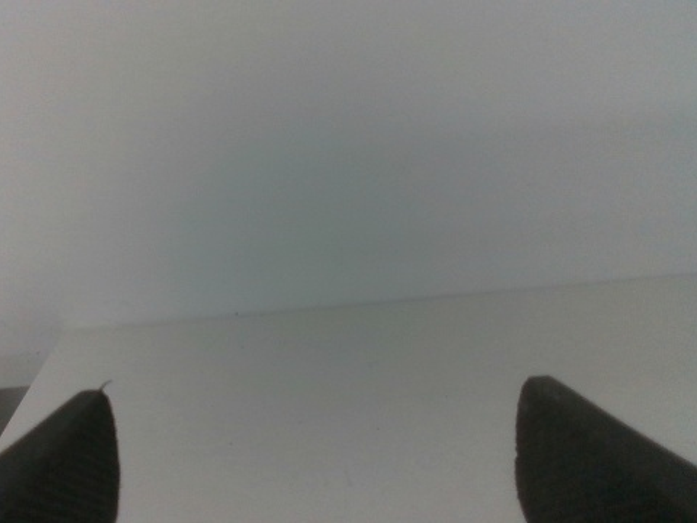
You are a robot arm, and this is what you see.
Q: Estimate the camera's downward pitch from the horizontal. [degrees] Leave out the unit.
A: 21
